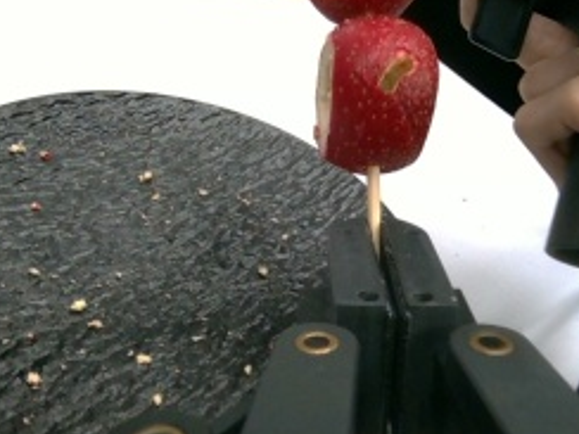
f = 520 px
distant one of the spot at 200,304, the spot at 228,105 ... the spot at 228,105
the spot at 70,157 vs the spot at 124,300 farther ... the spot at 70,157
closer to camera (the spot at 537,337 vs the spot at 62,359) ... the spot at 62,359
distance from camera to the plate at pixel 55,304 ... 0.175 metres
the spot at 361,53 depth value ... 0.083 metres
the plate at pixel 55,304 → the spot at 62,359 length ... 0.022 metres
